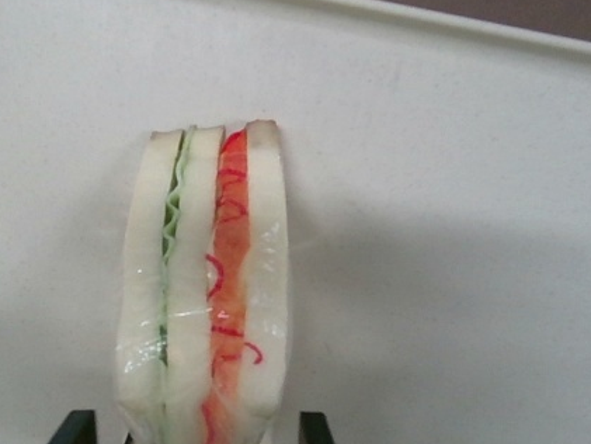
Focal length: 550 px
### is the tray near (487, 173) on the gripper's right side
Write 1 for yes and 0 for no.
1

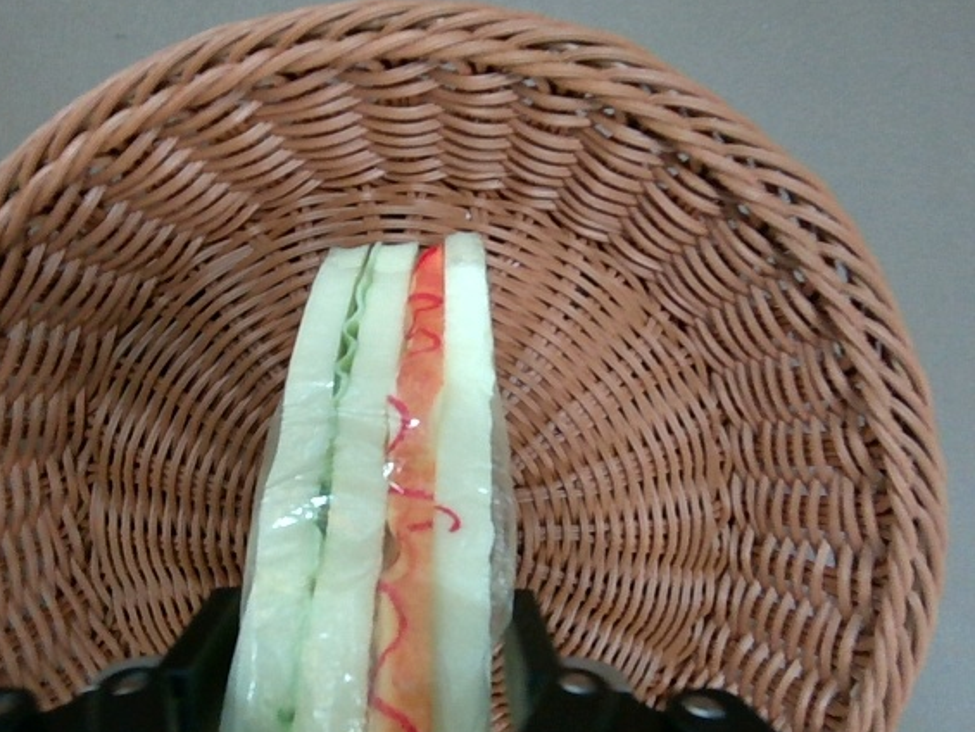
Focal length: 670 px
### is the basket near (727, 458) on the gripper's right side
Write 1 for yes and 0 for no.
1

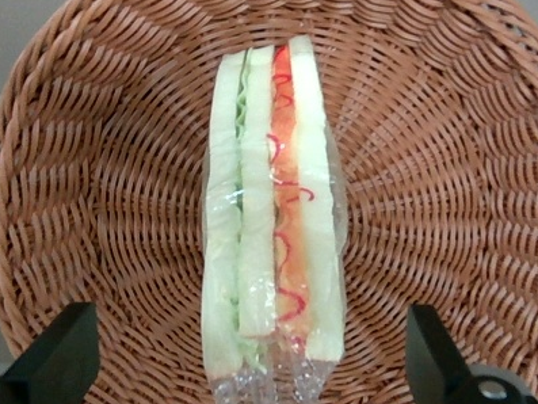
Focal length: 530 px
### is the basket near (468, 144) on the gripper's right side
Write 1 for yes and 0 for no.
1

